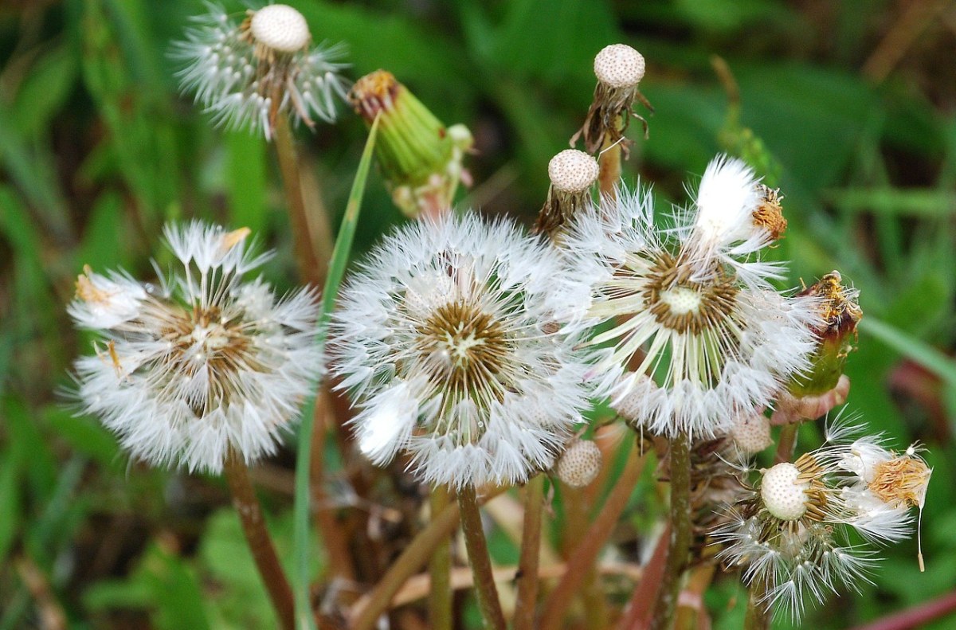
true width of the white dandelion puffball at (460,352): 0.04 m
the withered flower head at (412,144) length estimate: 0.03 m
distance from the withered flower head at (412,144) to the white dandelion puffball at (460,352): 0.05 m
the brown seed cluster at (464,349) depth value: 0.21 m
